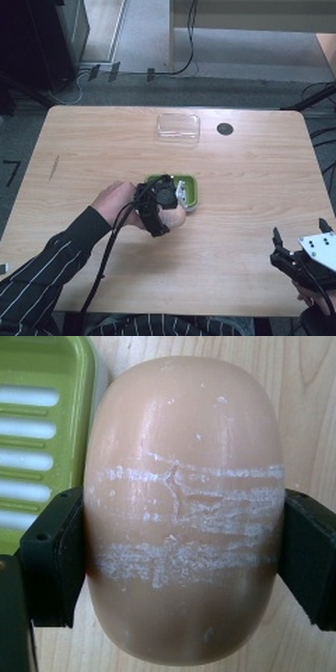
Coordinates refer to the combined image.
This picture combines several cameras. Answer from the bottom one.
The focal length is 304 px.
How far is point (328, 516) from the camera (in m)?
0.078
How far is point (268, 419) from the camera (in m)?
0.080
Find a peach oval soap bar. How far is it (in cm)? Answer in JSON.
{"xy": [181, 441], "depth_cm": 7.4}
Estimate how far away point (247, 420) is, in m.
0.076
